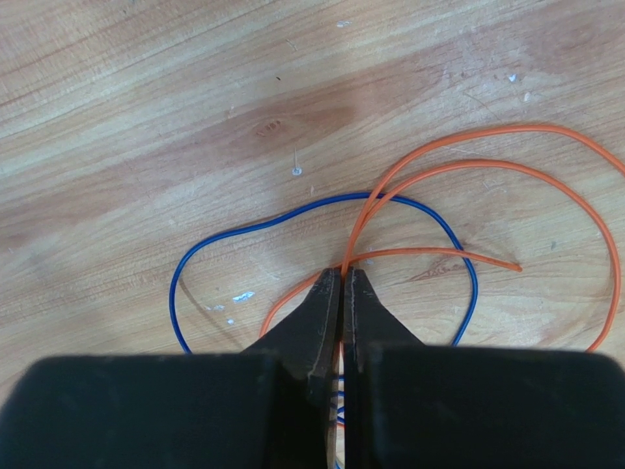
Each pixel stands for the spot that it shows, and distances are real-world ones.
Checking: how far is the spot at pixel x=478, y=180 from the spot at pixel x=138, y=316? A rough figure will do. Going straight from the spot at pixel x=478, y=180 to the spot at pixel x=138, y=316 covers 14 centimetres.
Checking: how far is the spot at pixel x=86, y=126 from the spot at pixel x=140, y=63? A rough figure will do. Going straight from the spot at pixel x=86, y=126 to the spot at pixel x=140, y=63 covers 3 centimetres.
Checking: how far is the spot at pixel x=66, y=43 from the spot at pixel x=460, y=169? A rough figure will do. Going straight from the spot at pixel x=66, y=43 to the spot at pixel x=460, y=169 covers 12 centimetres.
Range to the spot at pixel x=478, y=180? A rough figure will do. From the viewpoint of this photo, the spot at pixel x=478, y=180 is 13 centimetres away.
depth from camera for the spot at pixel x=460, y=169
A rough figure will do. From the viewpoint of this photo, the spot at pixel x=460, y=169 is 13 centimetres away.
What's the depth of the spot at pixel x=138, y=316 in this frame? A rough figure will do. The photo places the spot at pixel x=138, y=316 at a depth of 17 centimetres.
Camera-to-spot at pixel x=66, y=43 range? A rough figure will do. In this image, the depth of the spot at pixel x=66, y=43 is roughly 12 centimetres.
